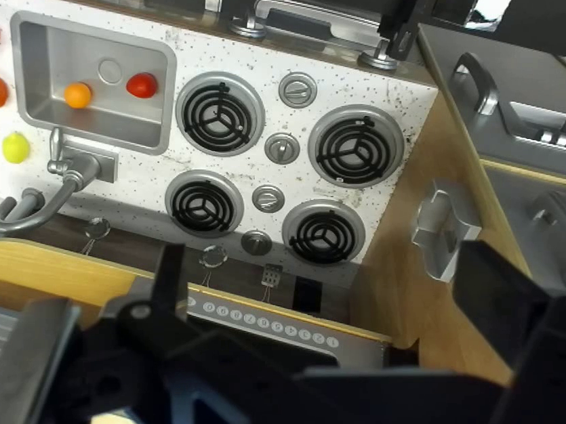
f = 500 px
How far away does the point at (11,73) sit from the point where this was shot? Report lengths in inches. 28 inches
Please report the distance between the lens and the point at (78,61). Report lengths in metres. 0.73 metres
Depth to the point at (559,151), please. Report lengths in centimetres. 53 centimetres
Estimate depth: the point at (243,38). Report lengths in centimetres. 62 centimetres
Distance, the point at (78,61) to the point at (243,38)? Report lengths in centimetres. 29 centimetres
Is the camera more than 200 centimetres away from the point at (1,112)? no
